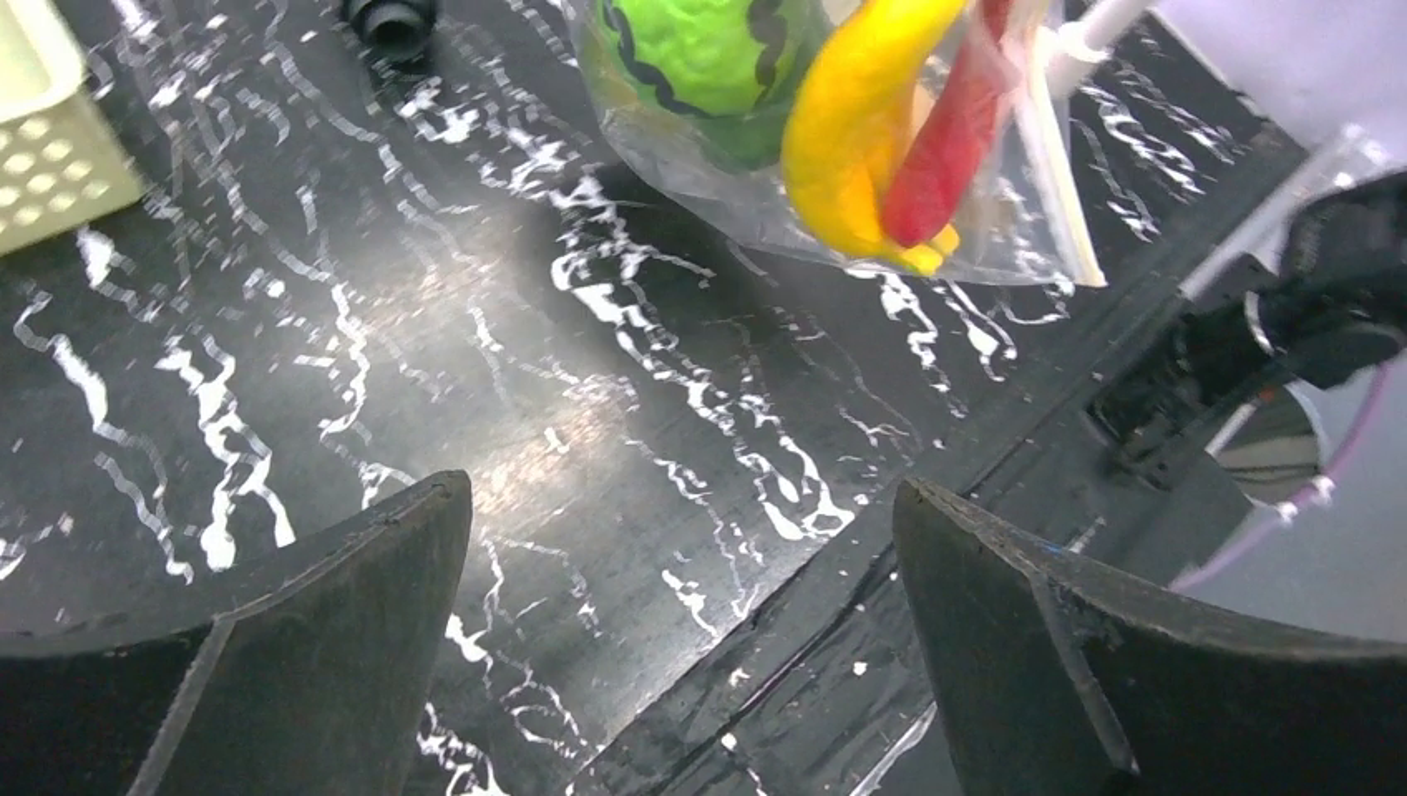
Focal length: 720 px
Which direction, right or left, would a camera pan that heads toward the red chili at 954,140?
right
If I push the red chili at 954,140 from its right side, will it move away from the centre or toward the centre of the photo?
toward the centre
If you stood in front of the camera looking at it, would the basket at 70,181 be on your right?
yes
